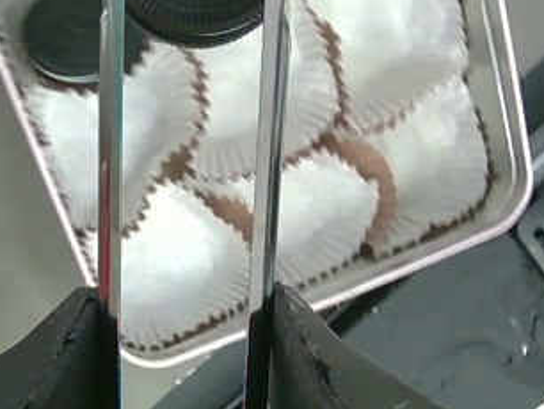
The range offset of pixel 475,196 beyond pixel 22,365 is 22.2 centimeters.
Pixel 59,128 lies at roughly 25.1 centimeters from the camera.
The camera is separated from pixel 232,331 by 27.9 centimeters.
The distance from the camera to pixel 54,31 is 24.7 centimeters.
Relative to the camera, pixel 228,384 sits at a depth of 35.3 centimeters.
